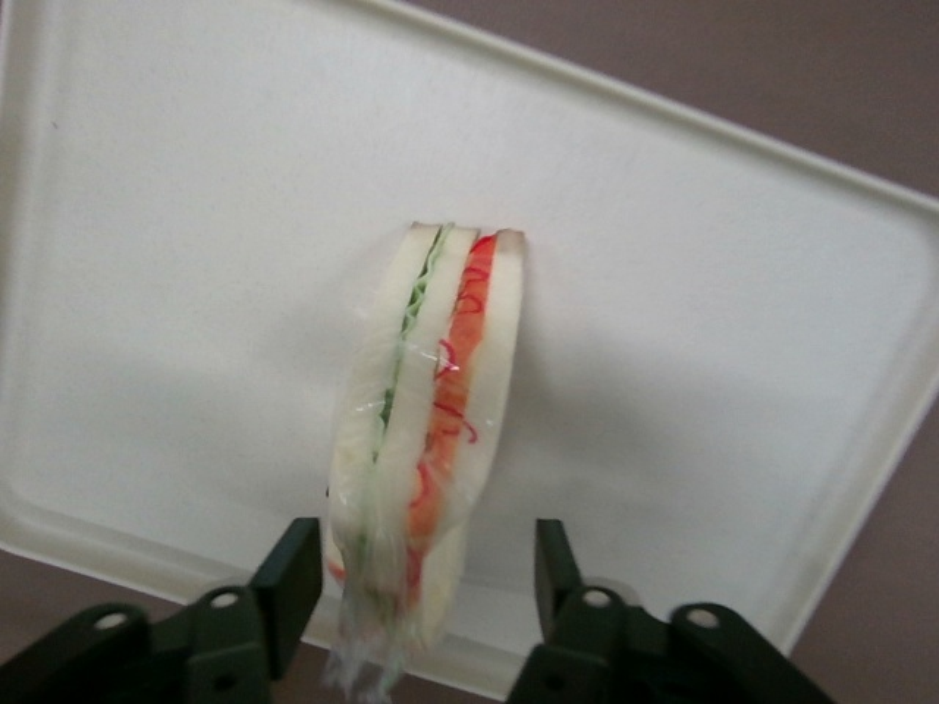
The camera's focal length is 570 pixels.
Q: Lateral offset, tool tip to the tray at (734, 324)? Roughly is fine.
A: I'd say 0.12 metres to the right.
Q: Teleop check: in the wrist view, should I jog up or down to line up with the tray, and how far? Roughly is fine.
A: The tray is 0.05 metres up.
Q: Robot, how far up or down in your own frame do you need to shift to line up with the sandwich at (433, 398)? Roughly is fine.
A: Estimate: 0.04 metres up.
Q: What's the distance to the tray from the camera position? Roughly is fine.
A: Approximately 0.23 metres.
